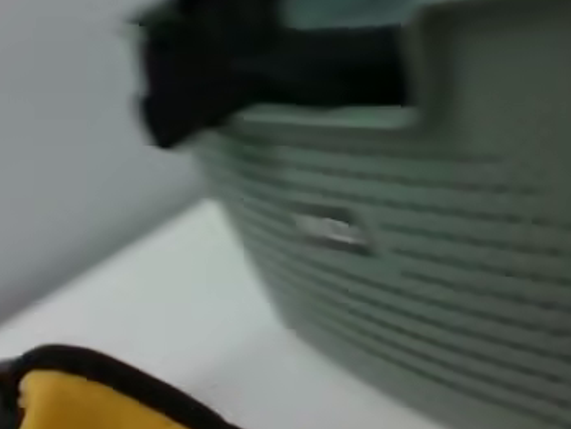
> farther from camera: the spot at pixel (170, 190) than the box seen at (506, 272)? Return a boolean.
True
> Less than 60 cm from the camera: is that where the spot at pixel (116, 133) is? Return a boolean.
False
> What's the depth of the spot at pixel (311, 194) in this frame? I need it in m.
0.397 m.
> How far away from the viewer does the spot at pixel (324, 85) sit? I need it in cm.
34.4 cm.
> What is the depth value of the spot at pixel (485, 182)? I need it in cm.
31.3 cm.
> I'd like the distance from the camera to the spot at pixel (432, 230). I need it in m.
0.352 m.
